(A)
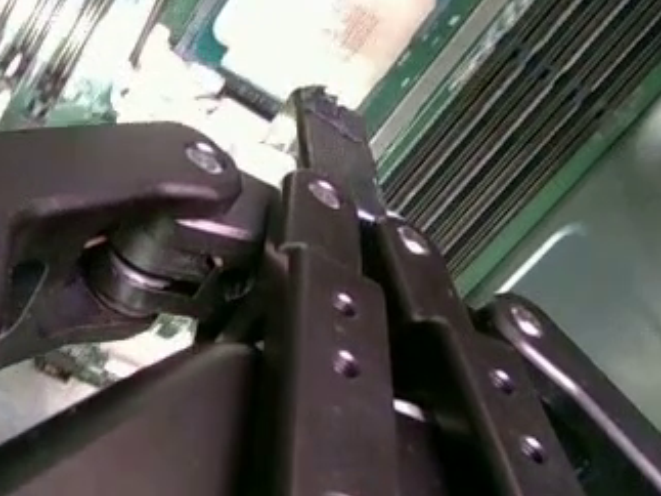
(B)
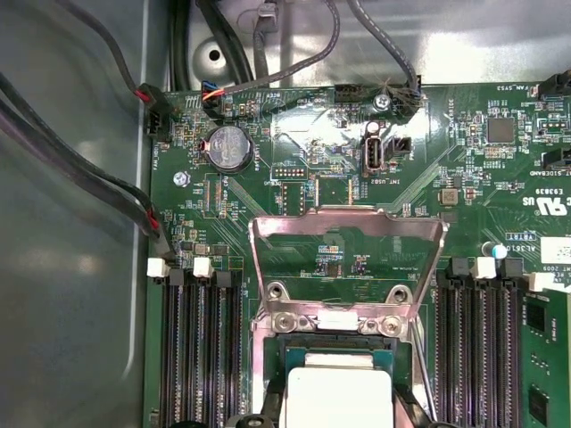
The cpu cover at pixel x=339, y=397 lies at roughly 0.127m from the camera.
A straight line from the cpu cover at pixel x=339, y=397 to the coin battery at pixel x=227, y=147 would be 0.112m long.
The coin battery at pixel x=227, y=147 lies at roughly 0.162m from the camera.
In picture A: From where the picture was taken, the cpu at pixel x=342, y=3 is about 0.192m away.
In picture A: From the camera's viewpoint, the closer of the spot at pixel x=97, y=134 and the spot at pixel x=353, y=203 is the spot at pixel x=97, y=134.
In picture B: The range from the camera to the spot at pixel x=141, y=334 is 0.166m.
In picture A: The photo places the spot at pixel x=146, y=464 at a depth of 0.068m.
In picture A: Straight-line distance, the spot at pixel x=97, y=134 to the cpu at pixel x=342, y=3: 0.105m.
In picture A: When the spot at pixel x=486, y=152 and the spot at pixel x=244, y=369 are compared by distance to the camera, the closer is the spot at pixel x=244, y=369.
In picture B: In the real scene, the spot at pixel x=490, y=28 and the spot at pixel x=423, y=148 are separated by 0.074m, point to point.
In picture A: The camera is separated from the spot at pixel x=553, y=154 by 0.228m.
